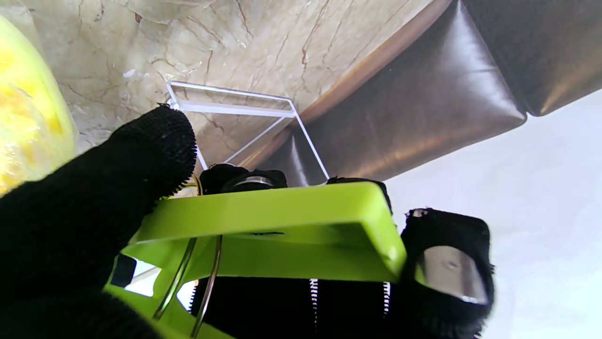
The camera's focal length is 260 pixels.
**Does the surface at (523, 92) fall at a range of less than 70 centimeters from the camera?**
Yes.

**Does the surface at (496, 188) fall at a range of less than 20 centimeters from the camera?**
No.

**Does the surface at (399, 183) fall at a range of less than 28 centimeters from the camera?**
No.

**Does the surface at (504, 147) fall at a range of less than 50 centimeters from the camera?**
Yes.

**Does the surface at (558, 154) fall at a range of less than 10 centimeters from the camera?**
No.

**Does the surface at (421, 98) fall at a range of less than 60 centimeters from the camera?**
Yes.

